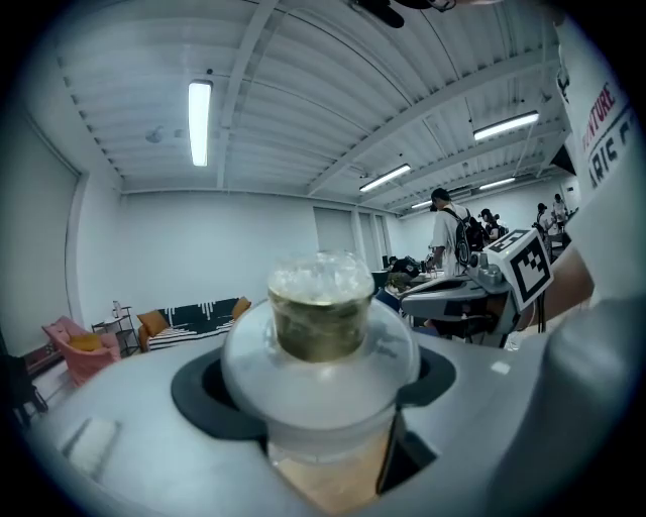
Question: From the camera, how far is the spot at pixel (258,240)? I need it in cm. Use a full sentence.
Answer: The spot at pixel (258,240) sits 296.3 centimetres from the camera.

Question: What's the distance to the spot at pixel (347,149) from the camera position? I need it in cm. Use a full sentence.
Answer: In this image, the depth of the spot at pixel (347,149) is roughly 227.8 centimetres.

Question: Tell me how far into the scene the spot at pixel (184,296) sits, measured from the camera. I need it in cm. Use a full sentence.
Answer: From the lens, the spot at pixel (184,296) is about 205.4 centimetres away.

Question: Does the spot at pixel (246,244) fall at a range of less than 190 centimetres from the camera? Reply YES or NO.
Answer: NO

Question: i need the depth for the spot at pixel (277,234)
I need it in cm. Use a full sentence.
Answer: The spot at pixel (277,234) sits 320.9 centimetres from the camera.

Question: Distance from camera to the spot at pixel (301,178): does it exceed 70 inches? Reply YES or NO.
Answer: YES

